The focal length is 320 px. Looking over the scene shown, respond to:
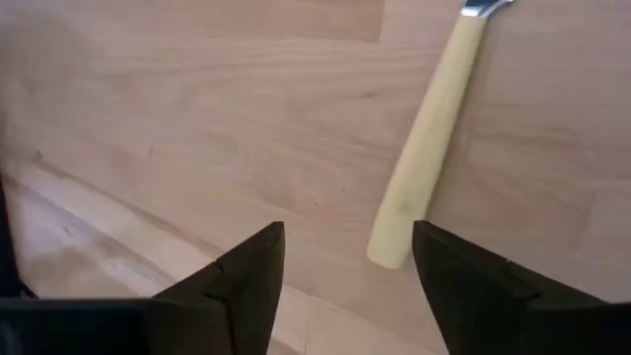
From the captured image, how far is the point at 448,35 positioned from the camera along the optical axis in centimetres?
13.0

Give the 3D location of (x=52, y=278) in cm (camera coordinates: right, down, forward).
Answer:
(-40.1, 15.0, 47.7)

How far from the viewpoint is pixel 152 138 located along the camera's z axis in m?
0.270

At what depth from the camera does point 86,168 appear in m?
0.355

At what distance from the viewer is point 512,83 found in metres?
0.121

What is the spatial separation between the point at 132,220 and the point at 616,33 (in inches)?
14.38

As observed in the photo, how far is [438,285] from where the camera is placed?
0.287ft

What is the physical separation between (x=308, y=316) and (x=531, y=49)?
185mm

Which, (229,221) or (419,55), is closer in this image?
(419,55)

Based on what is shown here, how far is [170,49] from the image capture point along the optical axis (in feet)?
0.764

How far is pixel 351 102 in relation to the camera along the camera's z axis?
0.526 ft

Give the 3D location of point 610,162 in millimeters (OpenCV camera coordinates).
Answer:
(102, -6, 109)

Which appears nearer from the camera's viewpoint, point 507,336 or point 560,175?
point 507,336

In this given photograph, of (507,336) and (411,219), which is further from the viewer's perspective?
(411,219)

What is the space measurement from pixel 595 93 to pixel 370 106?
0.277ft

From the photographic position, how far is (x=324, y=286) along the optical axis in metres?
0.194

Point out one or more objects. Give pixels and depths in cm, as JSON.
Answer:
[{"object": "utensil", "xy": [425, 148], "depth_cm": 14.2}]

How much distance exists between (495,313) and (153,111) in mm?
274
